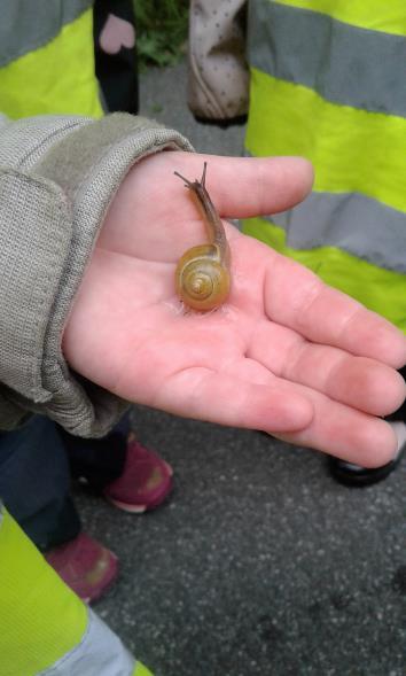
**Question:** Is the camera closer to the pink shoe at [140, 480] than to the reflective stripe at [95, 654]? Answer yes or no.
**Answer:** no

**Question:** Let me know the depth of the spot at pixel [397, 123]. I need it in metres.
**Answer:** 0.775 m

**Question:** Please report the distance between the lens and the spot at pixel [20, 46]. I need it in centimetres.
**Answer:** 79.0 cm

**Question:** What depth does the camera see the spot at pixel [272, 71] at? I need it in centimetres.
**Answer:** 82.1 cm

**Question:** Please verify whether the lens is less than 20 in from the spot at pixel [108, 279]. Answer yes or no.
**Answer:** no

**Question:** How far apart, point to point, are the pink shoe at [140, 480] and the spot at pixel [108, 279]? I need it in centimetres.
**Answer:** 34.4 cm

